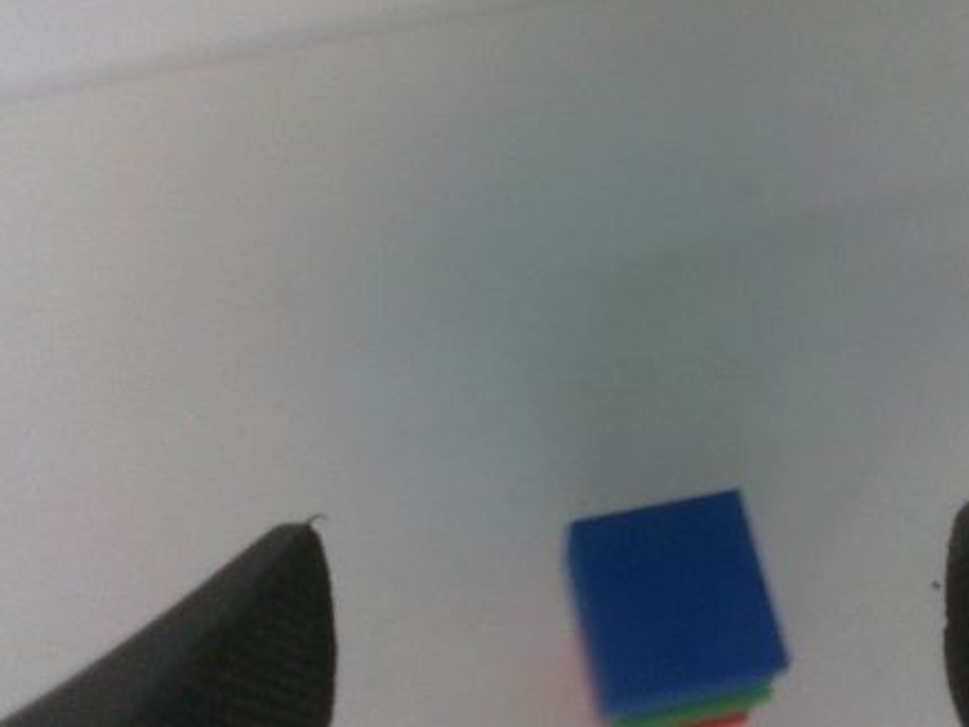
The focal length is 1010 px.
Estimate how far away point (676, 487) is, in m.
0.432
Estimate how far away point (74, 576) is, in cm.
40.2
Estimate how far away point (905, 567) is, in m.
0.424
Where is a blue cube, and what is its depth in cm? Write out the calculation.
Pixel: (667, 580)
Endpoints: (582, 623), (763, 582)
Size in the image = √((763 - 582)² + (623 - 582)²) = 186 px
True size ≈ 4.9 cm
Distance = focal length × true size / size in the image = 1010 × 4.9 / 186 = 26.6 cm
